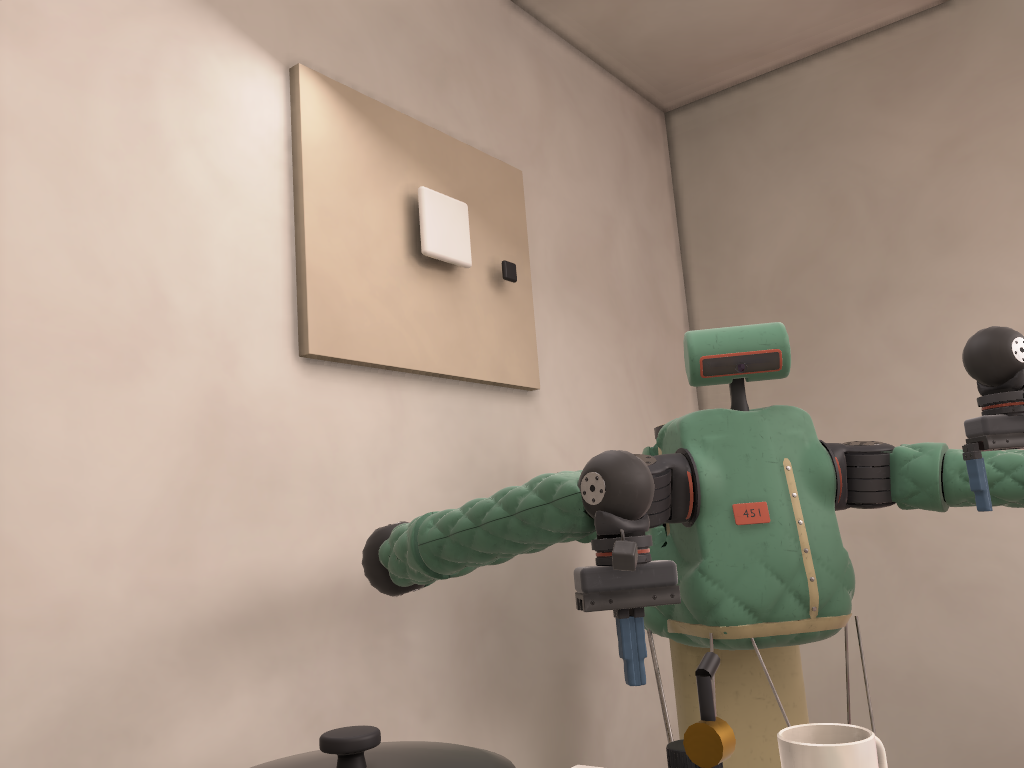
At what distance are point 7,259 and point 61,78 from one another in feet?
1.055

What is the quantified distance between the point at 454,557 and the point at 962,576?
6.320 ft

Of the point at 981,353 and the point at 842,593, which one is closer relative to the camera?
the point at 981,353

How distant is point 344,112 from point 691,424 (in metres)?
0.968

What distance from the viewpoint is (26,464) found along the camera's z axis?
1210mm

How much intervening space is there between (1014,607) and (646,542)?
1938 millimetres

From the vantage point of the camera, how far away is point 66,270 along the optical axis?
130.3 cm

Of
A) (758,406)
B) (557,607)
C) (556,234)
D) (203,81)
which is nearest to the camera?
(203,81)

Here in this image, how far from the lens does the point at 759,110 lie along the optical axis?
9.781ft

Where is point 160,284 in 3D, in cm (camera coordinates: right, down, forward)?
(-58.5, -16.6, 142.5)

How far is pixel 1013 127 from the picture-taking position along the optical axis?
8.183 ft

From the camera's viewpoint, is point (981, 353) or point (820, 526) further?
point (820, 526)

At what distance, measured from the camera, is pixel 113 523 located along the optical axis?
1295mm

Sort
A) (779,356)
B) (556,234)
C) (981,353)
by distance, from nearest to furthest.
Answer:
(981,353) → (779,356) → (556,234)

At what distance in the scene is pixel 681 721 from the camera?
5.978 ft

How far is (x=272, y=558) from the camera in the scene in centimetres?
150.9

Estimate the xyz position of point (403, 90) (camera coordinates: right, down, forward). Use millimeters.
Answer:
(-255, -690, 2015)

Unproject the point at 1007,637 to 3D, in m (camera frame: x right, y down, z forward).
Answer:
(1.379, 0.705, 2.384)

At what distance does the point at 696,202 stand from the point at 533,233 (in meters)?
0.987

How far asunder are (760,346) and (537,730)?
1036 mm

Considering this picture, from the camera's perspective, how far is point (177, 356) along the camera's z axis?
1427 mm

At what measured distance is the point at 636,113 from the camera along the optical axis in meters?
3.018

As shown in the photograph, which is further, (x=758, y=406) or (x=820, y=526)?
(x=758, y=406)
